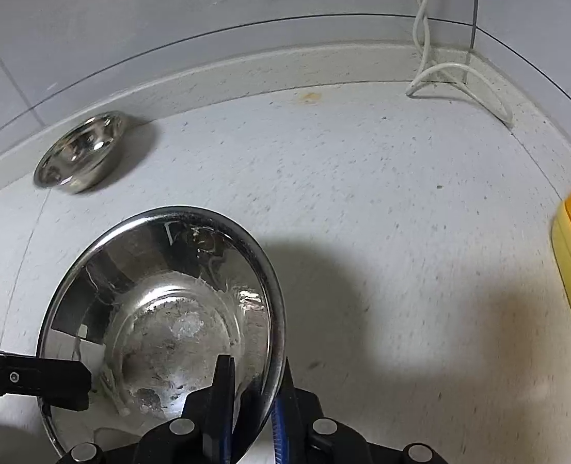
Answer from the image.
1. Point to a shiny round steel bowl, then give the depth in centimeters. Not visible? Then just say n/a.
(161, 322), 16.6cm
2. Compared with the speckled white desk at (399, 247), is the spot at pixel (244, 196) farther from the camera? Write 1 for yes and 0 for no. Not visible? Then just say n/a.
1
